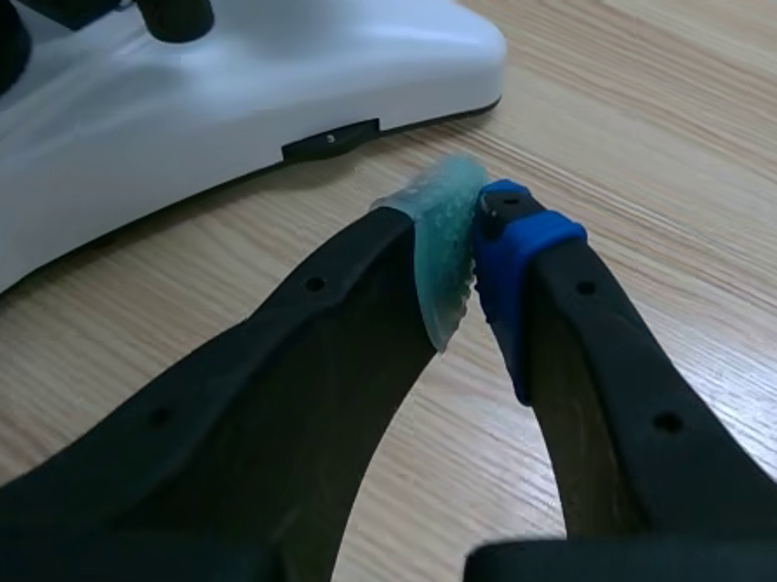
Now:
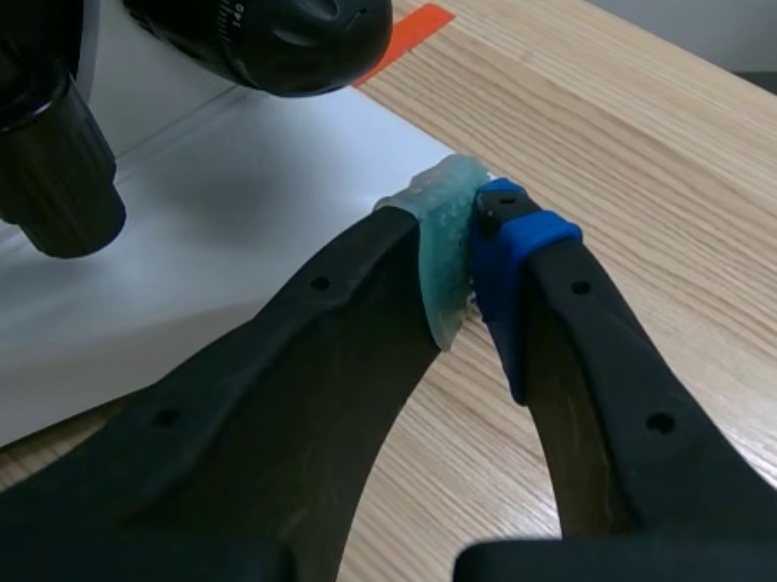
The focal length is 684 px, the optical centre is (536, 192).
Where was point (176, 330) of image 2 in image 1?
[245, 129]
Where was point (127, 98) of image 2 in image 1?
out of view
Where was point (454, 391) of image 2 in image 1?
hidden
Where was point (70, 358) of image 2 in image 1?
[170, 147]
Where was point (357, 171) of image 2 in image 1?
[369, 7]
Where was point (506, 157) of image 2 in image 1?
hidden
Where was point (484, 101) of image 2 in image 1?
out of view
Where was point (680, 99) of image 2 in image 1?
out of view
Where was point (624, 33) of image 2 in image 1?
out of view
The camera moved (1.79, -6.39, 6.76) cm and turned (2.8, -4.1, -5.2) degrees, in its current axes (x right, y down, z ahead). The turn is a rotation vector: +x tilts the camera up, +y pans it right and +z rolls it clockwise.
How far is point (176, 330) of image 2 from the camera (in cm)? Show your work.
Same point in image 1: (245, 129)
Lens distortion: small
Without the rotation = (245, 129) rotated by (-2.8, 4.1, 5.2) degrees = (307, 141)
Parallax in y = 141 - 330 = -189 px
Pixels from centre = 141 - 192 = -51 px
Depth = (focal length * move down - pixels from centre * move ahead) / parallax = (684 * (-6.39) - (-51) * 6.76) / (-189) = (-4370.76 - (-344.76)) / (-189) = -4026 / (-189) = 21.3 cm
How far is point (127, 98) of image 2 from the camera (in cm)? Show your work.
Same point in image 1: out of view, so can't triangulate
Estimated depth ~ 20.1 cm
